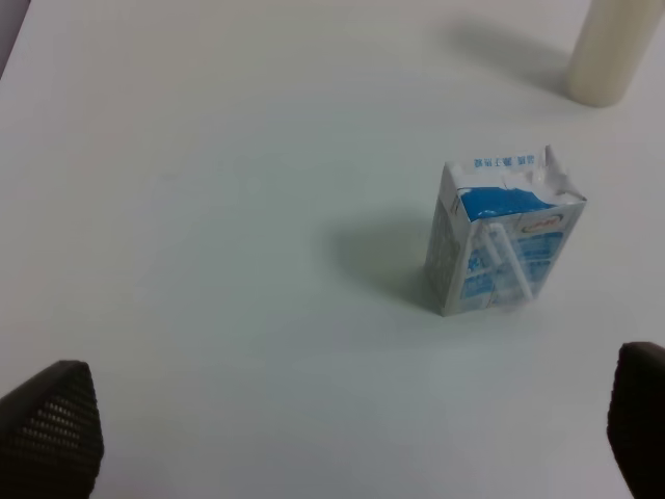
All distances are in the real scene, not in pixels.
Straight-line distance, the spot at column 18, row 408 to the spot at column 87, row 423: 2.1cm.
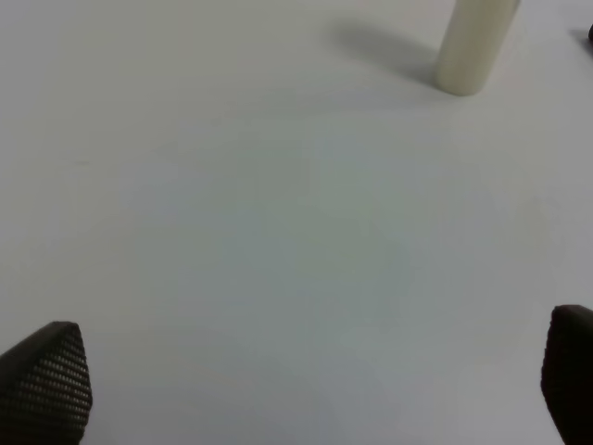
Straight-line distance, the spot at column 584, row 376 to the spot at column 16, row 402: 10.1cm.
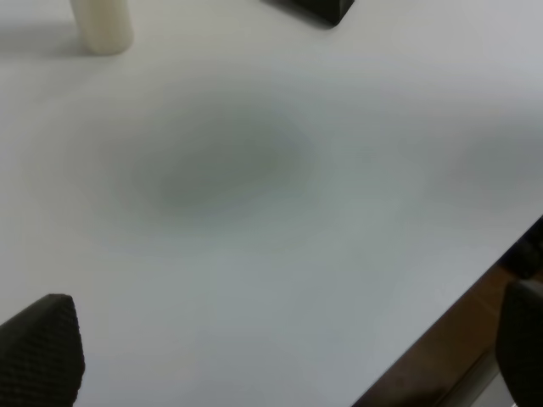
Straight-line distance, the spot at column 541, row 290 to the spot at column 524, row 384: 2.1cm.
